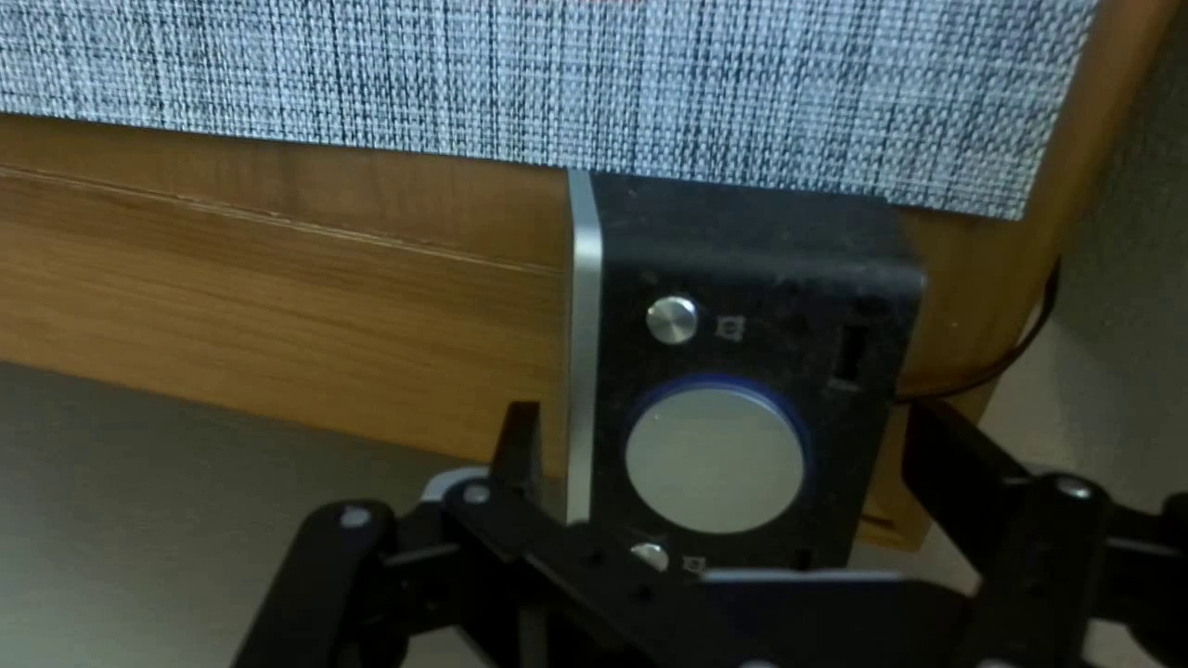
Query: How wide is the pale round button at [716, 451], so I know how far to open the claw? Use a full sentence.
Result: A grasp on the pale round button at [716, 451] requires a jaw opening of about 1.5 in.
